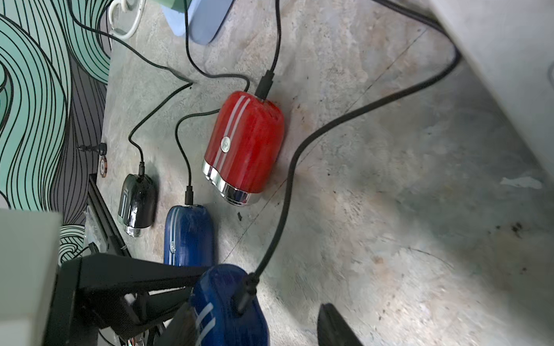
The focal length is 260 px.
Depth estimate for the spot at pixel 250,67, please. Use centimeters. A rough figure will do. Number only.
20
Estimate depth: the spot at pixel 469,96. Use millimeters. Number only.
116
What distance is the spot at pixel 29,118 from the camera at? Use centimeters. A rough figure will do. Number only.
45
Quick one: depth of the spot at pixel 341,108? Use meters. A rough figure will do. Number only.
0.15
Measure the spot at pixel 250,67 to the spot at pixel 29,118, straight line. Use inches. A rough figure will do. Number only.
20
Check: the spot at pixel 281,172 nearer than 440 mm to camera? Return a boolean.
True
